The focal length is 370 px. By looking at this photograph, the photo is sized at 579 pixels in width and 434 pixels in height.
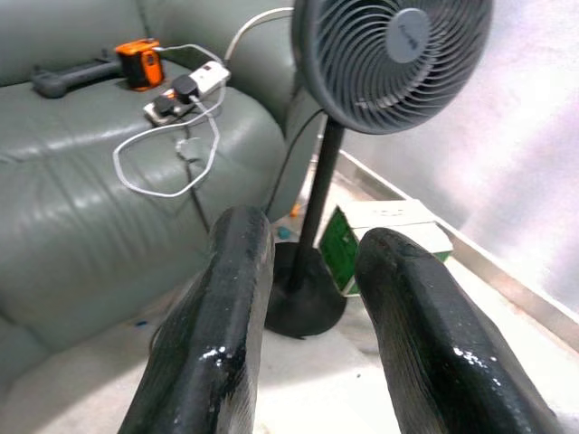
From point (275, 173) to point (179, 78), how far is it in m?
0.271

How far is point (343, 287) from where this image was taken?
965 mm

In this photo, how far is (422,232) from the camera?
978mm

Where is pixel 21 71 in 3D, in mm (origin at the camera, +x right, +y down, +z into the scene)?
(-594, -317, 801)

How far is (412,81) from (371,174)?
812 millimetres

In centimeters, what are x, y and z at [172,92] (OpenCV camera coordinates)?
(-24.3, -25.0, 73.8)

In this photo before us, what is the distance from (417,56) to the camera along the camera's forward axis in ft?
1.506

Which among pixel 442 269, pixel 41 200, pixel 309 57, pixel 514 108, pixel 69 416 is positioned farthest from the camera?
pixel 514 108

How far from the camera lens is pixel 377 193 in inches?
51.26

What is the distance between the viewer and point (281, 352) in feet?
2.869

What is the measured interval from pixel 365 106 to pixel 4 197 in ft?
1.715

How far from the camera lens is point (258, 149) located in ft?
2.337

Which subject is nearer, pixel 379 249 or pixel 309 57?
pixel 379 249

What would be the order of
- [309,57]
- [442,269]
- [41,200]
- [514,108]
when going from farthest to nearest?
[514,108] > [41,200] > [309,57] > [442,269]

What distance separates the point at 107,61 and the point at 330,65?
0.624 metres

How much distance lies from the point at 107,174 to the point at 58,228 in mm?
111

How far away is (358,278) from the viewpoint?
0.335 feet

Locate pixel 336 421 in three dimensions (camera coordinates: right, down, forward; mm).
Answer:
(95, 442, 789)

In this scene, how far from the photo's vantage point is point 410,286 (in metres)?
0.068

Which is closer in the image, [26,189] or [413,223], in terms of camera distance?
[26,189]

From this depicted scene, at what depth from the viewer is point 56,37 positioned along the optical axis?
0.823m

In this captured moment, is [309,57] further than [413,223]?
No

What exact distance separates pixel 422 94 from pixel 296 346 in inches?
25.27
